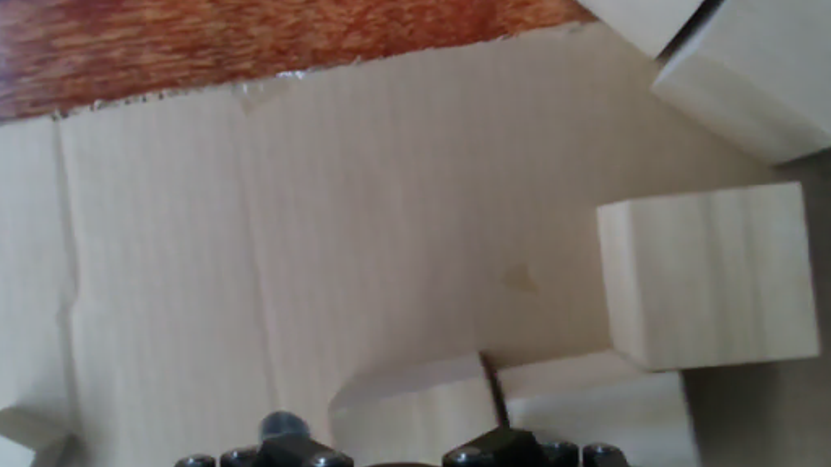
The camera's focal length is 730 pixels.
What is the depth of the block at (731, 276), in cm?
26.6
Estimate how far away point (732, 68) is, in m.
0.26
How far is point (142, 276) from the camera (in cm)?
32.4
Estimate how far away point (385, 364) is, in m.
0.32
